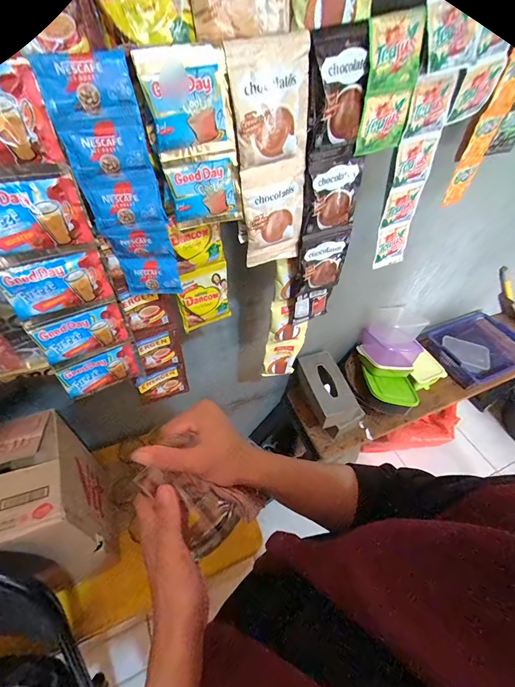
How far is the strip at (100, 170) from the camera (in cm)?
35.7
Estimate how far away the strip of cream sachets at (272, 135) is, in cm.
40.5
